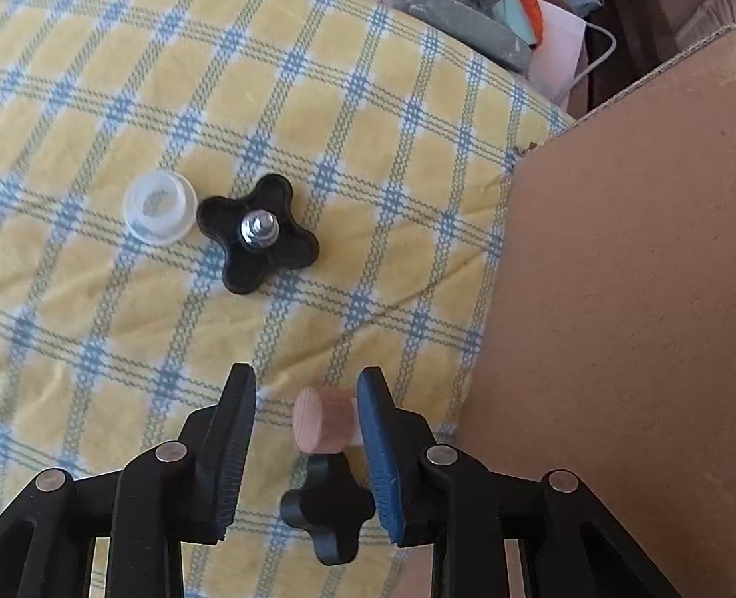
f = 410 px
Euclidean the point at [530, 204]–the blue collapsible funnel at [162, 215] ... no blue collapsible funnel visible
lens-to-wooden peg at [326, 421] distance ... 12.8 centimeters
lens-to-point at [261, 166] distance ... 14.6 centimeters
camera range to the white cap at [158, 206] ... 12.4 centimeters
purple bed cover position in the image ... no purple bed cover in this image
